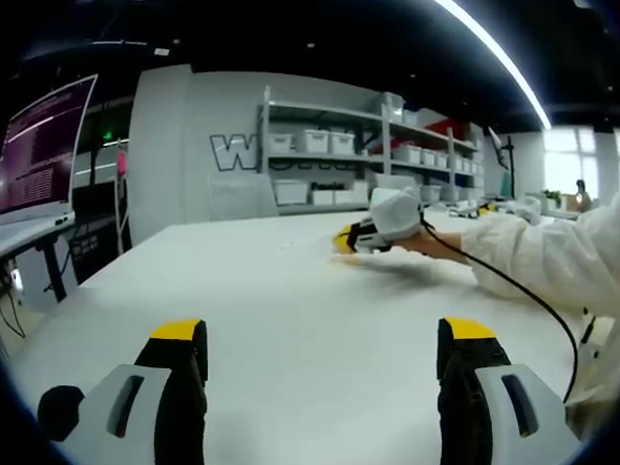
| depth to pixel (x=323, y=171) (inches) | 120.9 |
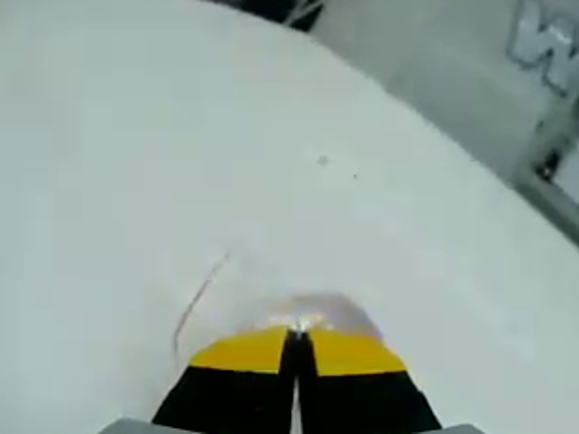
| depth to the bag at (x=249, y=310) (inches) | 7.5 |
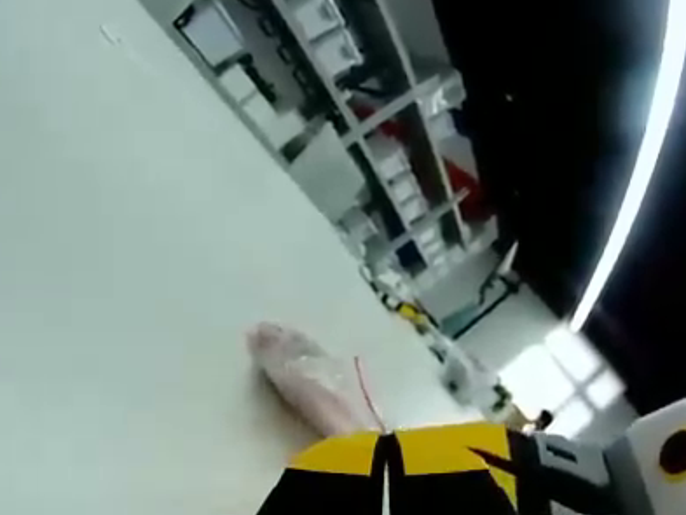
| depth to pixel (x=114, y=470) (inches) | 2.8 |
